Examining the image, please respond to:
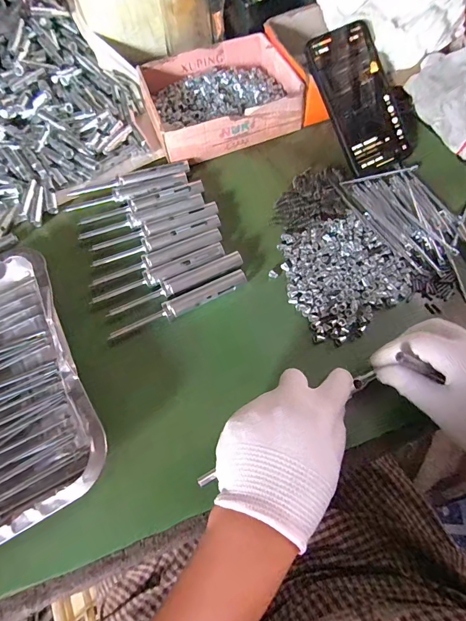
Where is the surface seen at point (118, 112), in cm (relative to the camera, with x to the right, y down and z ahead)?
(-14.8, -25.7, 46.0)

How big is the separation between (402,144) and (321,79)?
0.12m

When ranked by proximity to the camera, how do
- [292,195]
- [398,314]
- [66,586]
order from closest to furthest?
[66,586] → [398,314] → [292,195]

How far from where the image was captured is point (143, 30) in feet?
1.57

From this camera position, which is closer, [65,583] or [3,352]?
[65,583]

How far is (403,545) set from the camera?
1.201 ft

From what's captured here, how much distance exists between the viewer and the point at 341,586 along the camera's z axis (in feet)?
1.10

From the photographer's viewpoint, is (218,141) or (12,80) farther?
(12,80)

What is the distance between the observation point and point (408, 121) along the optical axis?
1.352 ft

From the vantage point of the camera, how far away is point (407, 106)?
41.0 centimetres

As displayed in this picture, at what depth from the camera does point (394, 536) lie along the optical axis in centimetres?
36.5

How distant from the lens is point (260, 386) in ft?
1.08

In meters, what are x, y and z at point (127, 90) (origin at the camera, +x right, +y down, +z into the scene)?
(-0.142, -0.296, 0.478)

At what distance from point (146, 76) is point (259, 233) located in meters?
0.25

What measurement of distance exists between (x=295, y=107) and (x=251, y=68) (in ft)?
0.38

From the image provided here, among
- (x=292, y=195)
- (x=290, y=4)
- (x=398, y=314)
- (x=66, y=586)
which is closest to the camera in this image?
(x=66, y=586)

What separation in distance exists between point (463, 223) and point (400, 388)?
20.1 cm

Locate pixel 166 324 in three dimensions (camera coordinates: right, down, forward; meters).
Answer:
(-0.065, 0.014, 0.350)

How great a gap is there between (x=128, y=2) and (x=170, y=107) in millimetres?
157

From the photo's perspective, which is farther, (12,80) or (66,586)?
(12,80)

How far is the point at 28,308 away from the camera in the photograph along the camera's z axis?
37.0 centimetres

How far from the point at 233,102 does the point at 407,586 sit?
21.66 inches

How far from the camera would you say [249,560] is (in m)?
0.21
